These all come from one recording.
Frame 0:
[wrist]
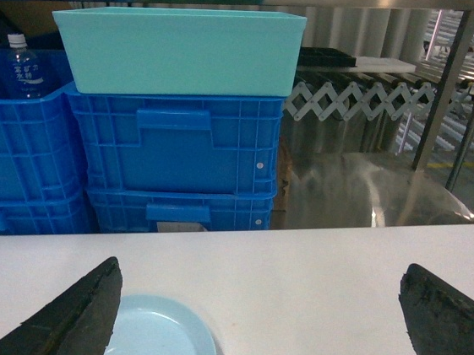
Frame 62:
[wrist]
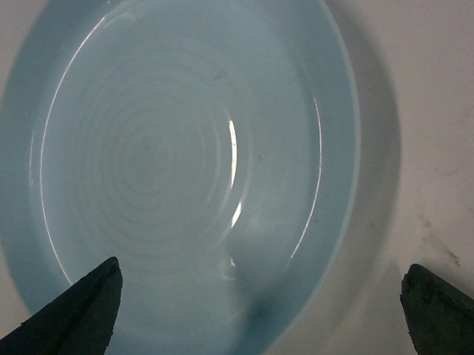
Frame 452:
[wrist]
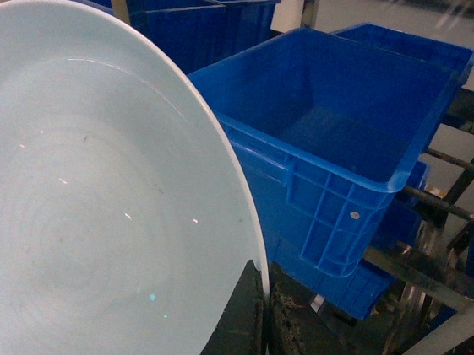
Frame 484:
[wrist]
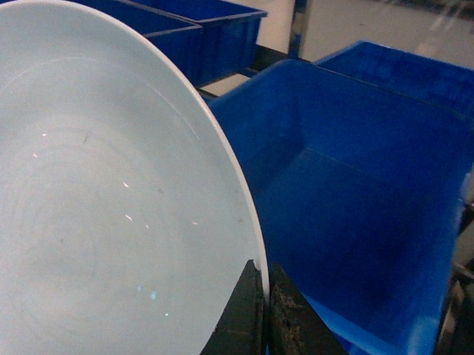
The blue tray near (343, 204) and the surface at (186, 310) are 520 millimeters apart.
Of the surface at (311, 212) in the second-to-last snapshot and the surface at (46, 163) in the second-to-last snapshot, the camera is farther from the surface at (311, 212) in the second-to-last snapshot.
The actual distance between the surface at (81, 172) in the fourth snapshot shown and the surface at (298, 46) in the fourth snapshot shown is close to 1053 millimeters.
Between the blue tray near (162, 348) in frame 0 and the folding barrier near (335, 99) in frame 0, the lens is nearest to the blue tray.
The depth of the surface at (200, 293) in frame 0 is 430 millimeters.
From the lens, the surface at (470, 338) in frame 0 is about 74 millimeters away.
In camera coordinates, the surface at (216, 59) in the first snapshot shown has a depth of 456 millimeters.
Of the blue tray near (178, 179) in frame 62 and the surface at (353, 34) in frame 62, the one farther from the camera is the blue tray near (178, 179) in frame 62.
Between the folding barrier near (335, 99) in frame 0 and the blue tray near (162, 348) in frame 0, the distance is 1210 millimeters.
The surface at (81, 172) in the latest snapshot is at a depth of 126 millimeters.
